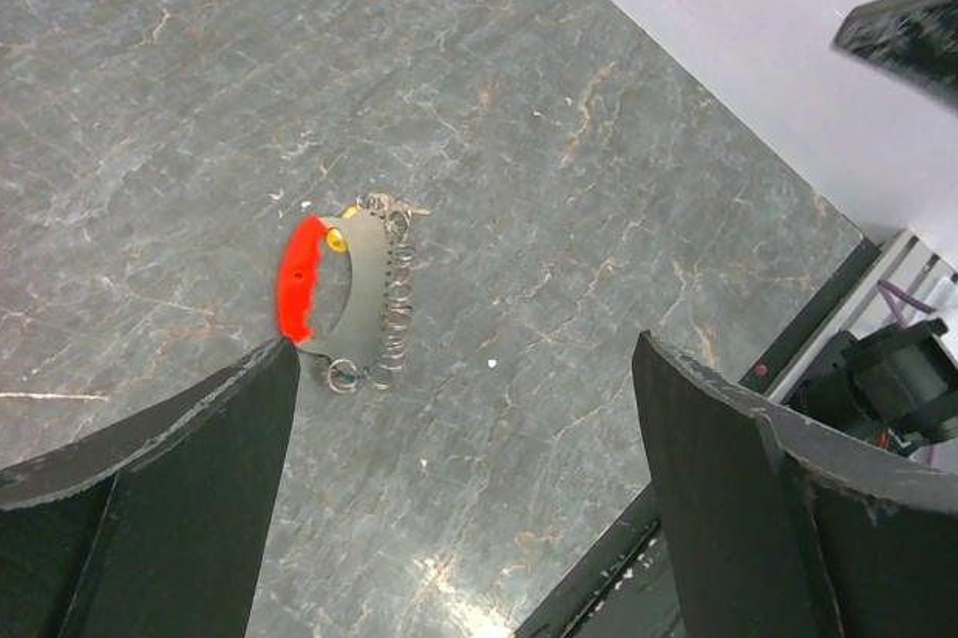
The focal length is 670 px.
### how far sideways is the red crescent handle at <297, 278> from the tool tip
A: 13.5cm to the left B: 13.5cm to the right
A

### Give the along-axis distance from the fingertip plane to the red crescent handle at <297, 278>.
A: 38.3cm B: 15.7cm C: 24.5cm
C

